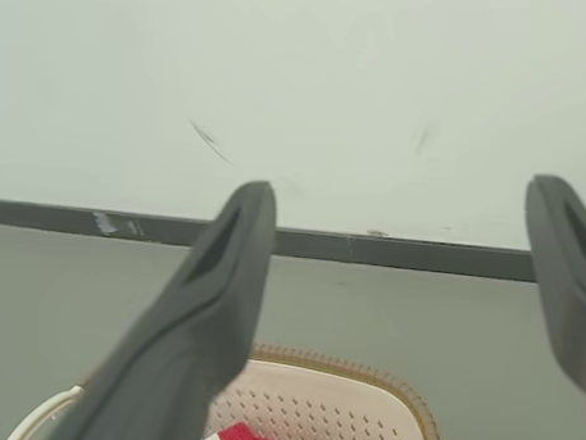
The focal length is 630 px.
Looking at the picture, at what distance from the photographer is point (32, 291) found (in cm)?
84.9

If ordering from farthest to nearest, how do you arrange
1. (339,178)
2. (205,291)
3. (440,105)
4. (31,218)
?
(31,218), (339,178), (440,105), (205,291)

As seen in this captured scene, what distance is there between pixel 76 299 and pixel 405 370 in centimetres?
42.1

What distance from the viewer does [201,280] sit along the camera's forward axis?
8.8 centimetres

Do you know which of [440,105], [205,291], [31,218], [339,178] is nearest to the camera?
[205,291]

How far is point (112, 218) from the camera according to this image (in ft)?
2.884

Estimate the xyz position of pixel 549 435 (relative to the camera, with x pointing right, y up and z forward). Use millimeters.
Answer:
(234, -196, 565)

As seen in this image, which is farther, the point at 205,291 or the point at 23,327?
the point at 23,327

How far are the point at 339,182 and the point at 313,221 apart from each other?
7.4 cm

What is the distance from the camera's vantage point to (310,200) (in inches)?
28.95

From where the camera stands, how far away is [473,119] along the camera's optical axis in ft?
1.923

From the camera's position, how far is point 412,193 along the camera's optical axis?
67.3 cm

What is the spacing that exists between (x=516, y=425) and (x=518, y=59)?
1.096 ft

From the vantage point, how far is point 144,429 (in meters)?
0.070

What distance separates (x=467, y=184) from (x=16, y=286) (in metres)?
0.590

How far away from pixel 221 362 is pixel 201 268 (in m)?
0.014

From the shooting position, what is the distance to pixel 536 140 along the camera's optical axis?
57.5 centimetres

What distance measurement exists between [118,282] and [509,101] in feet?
1.745

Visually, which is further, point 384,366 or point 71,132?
point 71,132

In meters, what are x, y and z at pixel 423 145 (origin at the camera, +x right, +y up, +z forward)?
(0.134, 0.075, 0.626)

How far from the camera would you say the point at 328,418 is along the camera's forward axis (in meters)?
0.521

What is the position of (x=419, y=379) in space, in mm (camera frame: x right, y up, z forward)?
(129, -159, 634)

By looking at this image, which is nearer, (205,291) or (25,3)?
(205,291)
